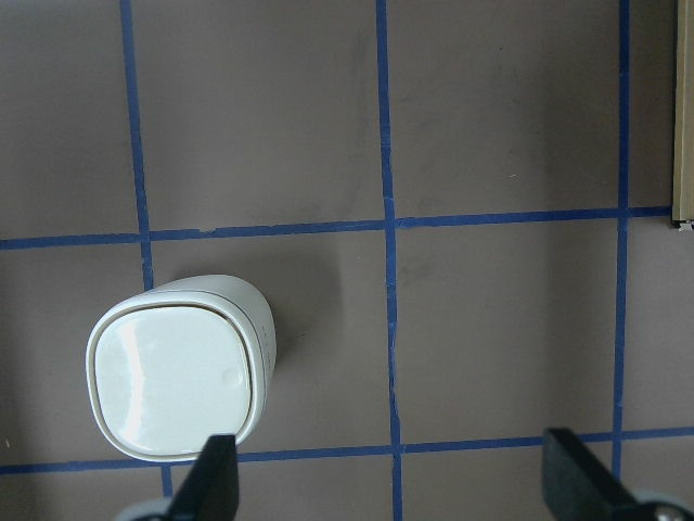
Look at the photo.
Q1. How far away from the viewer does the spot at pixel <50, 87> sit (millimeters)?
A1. 476

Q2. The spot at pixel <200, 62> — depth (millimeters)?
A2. 480

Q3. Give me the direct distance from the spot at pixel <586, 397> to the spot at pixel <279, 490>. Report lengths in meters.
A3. 0.344

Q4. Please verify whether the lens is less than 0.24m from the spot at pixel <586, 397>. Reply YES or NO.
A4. NO.

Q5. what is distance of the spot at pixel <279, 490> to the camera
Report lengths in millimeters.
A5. 539

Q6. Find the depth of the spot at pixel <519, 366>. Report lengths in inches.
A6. 20.8

